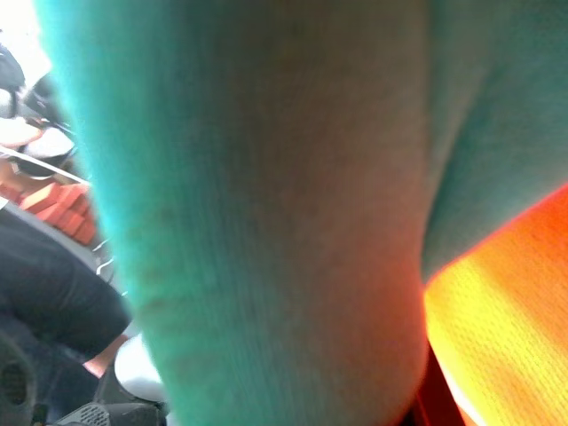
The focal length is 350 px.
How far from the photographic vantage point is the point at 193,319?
6.0cm

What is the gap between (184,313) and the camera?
6.1 cm

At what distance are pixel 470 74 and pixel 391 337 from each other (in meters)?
0.051

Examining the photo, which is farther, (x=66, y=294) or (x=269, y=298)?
(x=66, y=294)

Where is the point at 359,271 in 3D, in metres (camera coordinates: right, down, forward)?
(0.014, 0.010, 0.061)

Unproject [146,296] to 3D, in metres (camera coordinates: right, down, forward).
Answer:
(-0.024, 0.015, 0.063)

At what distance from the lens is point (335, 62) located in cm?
5.4

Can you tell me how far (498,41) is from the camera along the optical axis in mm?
62

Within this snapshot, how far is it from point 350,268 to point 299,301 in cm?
1.0

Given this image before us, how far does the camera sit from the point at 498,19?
6.2 centimetres

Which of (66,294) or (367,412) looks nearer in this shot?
(367,412)

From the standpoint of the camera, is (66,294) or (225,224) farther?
(66,294)

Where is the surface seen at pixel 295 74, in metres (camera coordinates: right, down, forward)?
(0.002, -0.021, 0.053)

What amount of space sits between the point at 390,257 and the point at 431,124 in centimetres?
2.6

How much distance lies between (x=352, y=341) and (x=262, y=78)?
0.150 ft

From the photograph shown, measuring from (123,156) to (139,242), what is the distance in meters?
0.015

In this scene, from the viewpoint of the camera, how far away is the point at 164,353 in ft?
0.211

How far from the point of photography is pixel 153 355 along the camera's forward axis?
0.217ft

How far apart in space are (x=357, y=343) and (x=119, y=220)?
4.7 centimetres

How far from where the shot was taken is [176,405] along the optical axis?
67mm

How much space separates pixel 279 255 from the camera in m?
0.057
